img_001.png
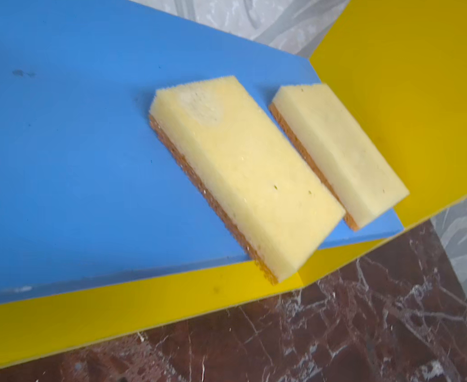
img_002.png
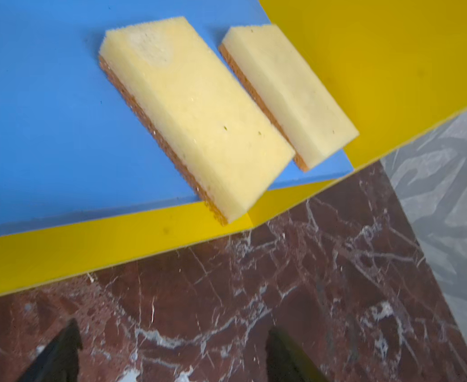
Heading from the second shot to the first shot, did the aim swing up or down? Up
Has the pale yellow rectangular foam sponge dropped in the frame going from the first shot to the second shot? No
